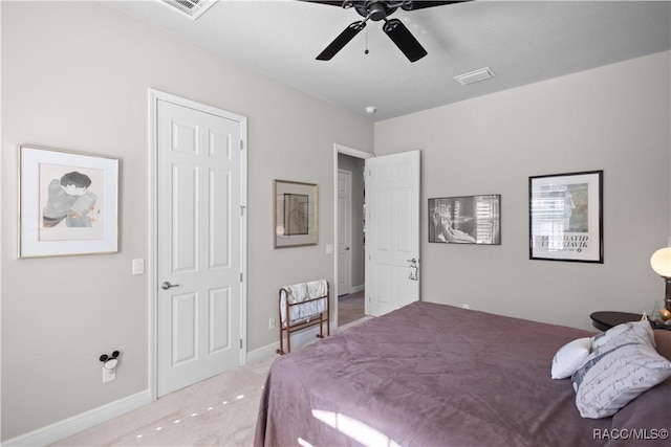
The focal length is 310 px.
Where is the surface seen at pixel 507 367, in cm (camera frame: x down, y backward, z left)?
(74, -161, -89)

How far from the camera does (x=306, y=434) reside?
1.50 metres

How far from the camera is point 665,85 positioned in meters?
2.82

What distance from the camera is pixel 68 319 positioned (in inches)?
82.7

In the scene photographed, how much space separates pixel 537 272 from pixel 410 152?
2130 mm

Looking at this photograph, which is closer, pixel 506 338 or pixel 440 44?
pixel 506 338

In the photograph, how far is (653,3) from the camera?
219 cm

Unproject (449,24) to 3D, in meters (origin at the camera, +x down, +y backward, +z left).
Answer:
(-1.55, -2.44, -0.89)

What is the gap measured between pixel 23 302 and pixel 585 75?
5061mm

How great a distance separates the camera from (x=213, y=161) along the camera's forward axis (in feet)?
9.46

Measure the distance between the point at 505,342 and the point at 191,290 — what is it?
2457 millimetres

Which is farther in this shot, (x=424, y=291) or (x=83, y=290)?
(x=424, y=291)

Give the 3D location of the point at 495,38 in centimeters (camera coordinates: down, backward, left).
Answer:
(-155, -261, -133)

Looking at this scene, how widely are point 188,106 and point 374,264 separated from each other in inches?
125

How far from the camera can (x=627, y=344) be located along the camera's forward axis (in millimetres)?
1286

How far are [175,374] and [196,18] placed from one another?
2.85 meters

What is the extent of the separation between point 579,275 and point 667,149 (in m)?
1.37

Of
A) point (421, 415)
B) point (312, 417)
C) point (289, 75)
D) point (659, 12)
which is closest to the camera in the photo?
point (421, 415)

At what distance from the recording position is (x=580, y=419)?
1206mm

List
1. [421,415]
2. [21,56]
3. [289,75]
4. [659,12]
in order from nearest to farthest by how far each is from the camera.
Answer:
[421,415] < [21,56] < [659,12] < [289,75]

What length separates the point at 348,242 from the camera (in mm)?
6539

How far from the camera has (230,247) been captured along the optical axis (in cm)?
303

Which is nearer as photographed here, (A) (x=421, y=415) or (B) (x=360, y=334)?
(A) (x=421, y=415)
